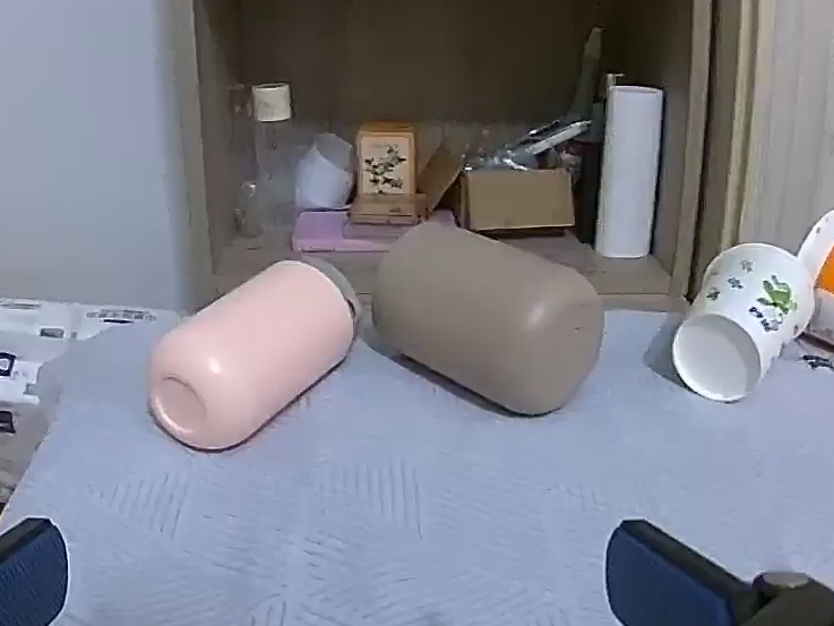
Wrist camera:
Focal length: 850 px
- If someone looked at this image through the back of the sheet, on which side of the pink tumbler would they see the white paper cup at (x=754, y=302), left or right?
- Left
- Would a robot that believes the pink tumbler is further left than the white paper cup in this view be mistaken?
- No
